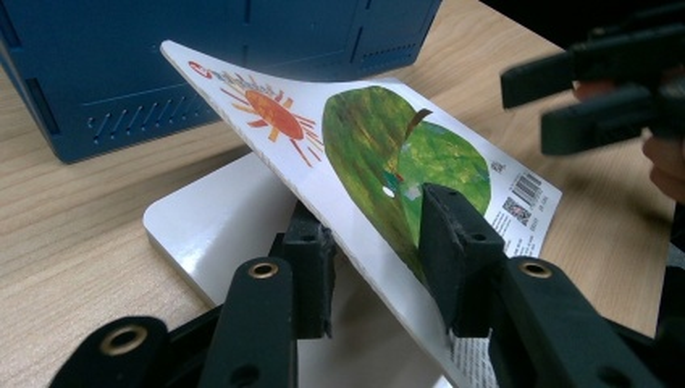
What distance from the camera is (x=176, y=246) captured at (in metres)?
0.13

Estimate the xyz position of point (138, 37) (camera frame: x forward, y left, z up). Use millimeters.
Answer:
(131, 77, 59)

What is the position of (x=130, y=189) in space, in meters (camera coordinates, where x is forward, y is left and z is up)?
(0.147, 0.090, 0.002)

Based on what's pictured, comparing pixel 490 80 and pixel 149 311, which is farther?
pixel 490 80

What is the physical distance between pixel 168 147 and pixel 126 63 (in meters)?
0.04

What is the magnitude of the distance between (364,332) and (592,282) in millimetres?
135

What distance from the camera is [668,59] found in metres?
0.18

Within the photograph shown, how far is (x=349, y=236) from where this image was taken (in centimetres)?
8.6

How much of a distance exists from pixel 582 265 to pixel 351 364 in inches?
5.77

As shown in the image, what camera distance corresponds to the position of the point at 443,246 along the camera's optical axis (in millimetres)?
81

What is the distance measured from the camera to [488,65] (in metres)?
0.34

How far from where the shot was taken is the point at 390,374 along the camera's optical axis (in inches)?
5.07

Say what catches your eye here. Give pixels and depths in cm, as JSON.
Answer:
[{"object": "book", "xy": [364, 152], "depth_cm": 14.8}]

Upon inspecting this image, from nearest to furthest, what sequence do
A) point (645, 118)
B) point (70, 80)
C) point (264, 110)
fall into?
point (264, 110) → point (70, 80) → point (645, 118)

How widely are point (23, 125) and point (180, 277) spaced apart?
0.10 m

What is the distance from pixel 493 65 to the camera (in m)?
0.34

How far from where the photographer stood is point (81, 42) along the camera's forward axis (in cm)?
11.9

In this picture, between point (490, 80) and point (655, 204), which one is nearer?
point (655, 204)
